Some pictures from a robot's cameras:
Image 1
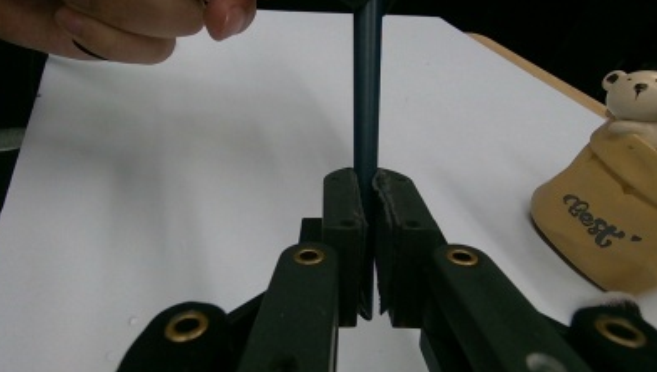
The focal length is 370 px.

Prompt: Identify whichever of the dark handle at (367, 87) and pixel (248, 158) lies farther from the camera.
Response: pixel (248, 158)

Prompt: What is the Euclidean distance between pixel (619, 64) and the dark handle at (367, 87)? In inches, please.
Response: 65.1

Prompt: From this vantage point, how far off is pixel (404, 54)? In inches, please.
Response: 16.7

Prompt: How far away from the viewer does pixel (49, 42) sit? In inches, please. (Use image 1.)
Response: 6.5

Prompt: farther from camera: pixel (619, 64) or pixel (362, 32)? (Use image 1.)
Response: pixel (619, 64)

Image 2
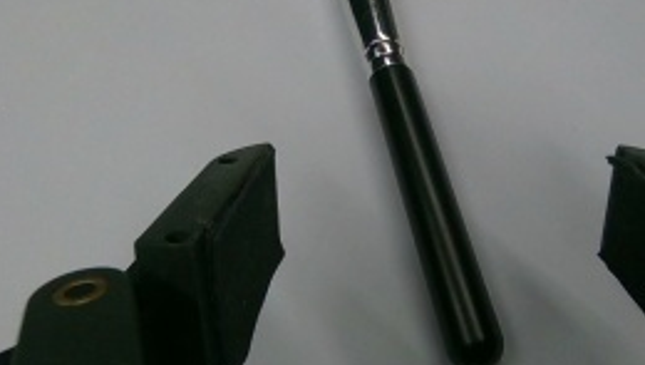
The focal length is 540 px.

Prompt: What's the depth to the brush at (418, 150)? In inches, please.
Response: 4.8

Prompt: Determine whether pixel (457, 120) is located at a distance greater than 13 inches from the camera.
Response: No.

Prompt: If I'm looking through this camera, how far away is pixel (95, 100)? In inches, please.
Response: 6.3

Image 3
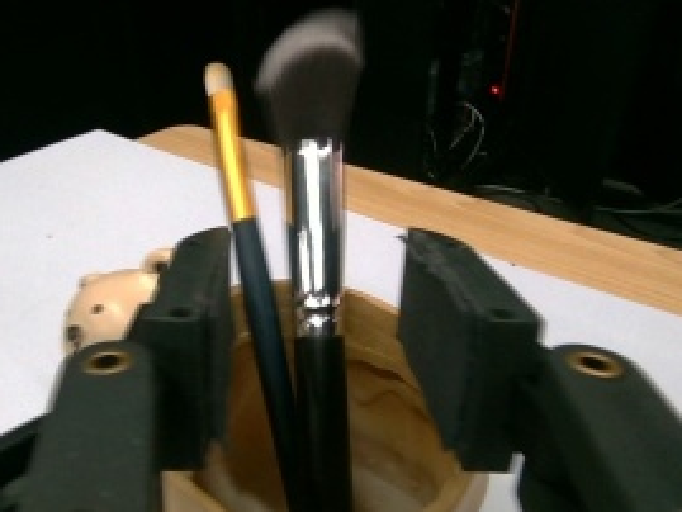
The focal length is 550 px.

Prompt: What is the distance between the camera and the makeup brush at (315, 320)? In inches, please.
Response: 4.0

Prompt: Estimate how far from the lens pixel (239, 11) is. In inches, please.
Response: 49.1

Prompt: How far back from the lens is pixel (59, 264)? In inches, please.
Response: 11.8

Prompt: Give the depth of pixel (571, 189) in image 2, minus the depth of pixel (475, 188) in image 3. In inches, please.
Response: -68.3

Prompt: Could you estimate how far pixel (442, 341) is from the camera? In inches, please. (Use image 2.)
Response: 4.5

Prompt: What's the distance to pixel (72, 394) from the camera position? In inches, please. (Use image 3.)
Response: 2.2

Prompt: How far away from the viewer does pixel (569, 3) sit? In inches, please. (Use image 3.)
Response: 60.7

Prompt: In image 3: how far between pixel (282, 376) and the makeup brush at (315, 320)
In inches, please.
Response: 0.5

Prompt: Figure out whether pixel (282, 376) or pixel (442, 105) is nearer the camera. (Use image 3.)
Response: pixel (282, 376)

